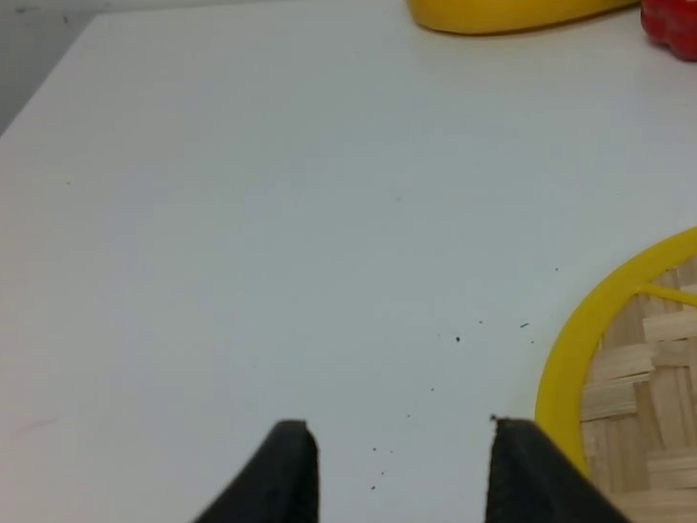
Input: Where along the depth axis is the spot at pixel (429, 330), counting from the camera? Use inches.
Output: Depth: 13.0 in.
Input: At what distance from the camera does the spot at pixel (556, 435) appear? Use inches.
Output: About 10.3 in from the camera.
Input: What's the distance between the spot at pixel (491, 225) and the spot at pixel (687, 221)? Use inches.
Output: Roughly 3.2 in.
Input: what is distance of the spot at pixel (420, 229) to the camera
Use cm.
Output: That's 37.6 cm.
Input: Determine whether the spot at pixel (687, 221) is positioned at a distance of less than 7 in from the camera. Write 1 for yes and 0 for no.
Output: 0
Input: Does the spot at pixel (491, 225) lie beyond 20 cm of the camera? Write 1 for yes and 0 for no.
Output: 1
